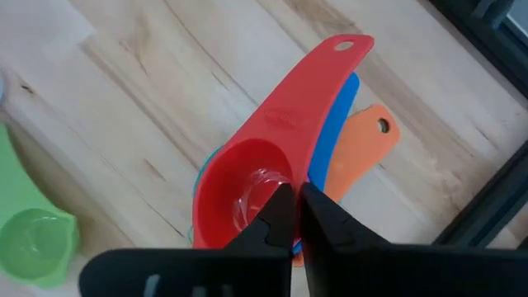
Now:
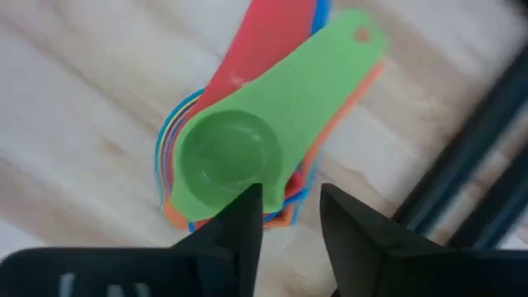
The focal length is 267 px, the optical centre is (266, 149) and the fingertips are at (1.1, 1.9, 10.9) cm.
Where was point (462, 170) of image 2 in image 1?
[472, 241]
